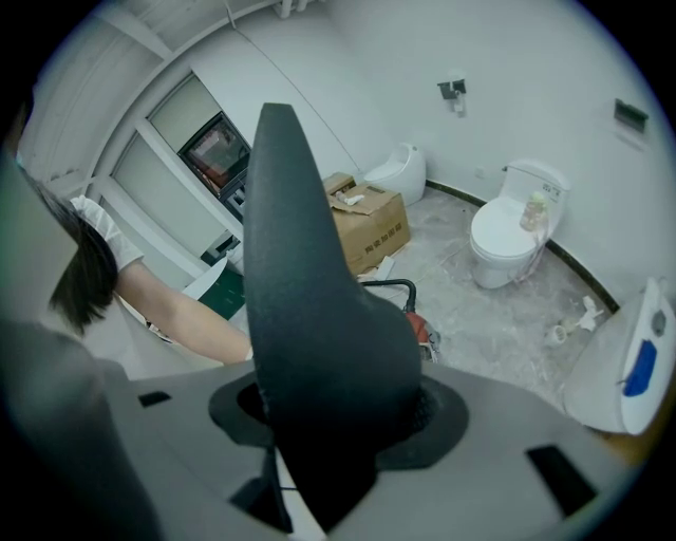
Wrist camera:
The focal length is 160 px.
**Report the depth value at point (341, 230).**
About 39.3 inches from the camera.

**Quick sanity check: point (432, 340) more than 10 inches out from the camera? Answer yes or no.**
Yes.

**For point (427, 273) and point (473, 364), whose distance to the camera is larger?**
It would be point (427, 273).

**Report the depth value at point (445, 166).**
The camera is 48.5 inches from point (445, 166).

**camera-to-point (232, 238) minus camera-to-point (376, 287)?**
My estimate is 42.2 inches.

**Distance from point (445, 166) to point (376, 287)?**
~55.0 inches

